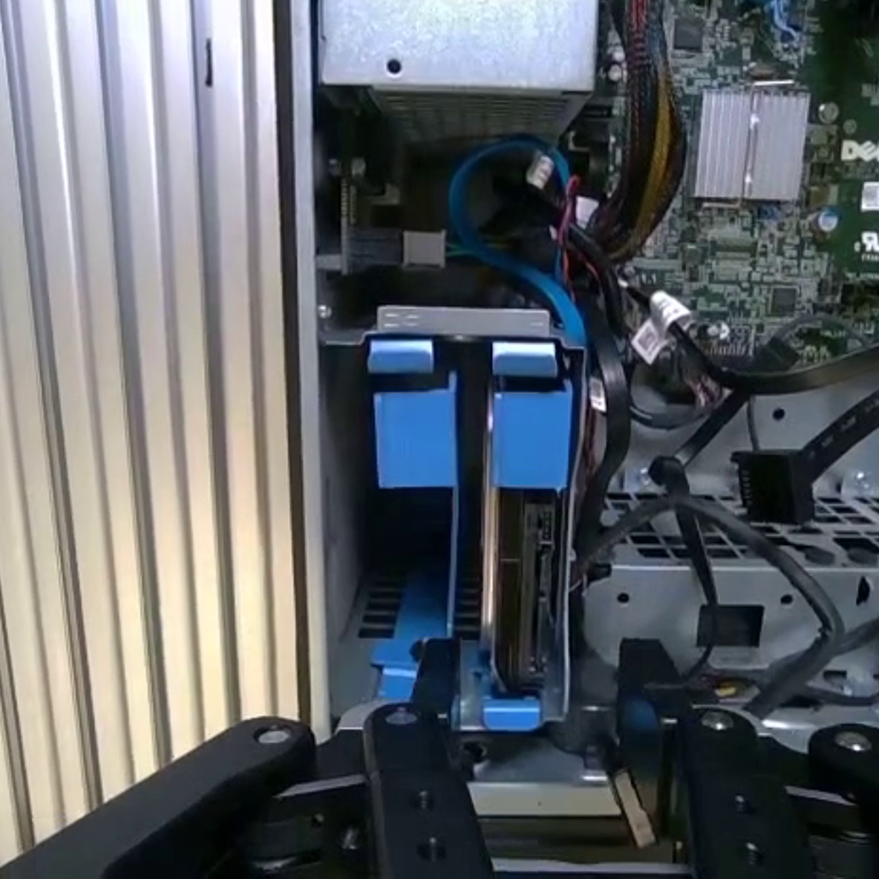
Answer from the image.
The vector from the motherboard located at [876, 215] to the small black connector located at [773, 480] has a length of 23 centimetres.
The z-distance from the camera to the motherboard located at [876, 215] is 32 centimetres.
Looking through the camera, the small black connector located at [773, 480] is about 14 centimetres away.
